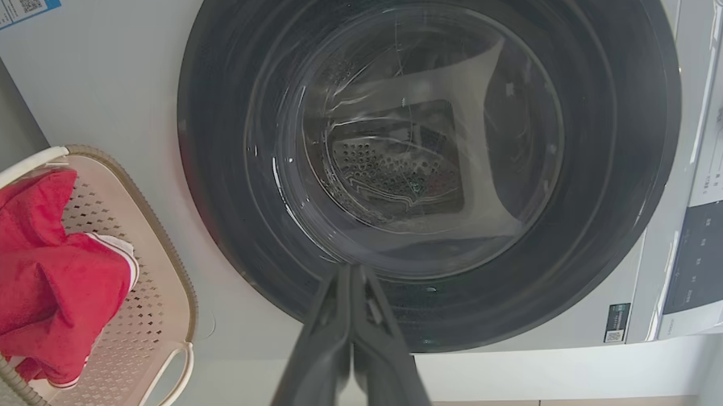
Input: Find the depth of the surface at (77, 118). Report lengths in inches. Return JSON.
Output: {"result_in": 15.4}
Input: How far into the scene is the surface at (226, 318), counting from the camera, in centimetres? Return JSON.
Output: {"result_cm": 50.3}
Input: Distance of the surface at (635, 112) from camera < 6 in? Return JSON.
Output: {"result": false}
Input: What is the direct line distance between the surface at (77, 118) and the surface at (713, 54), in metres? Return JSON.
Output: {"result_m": 0.586}
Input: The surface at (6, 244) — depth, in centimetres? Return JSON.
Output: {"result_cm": 32.0}
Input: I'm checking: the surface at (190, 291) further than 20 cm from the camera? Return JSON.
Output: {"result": true}
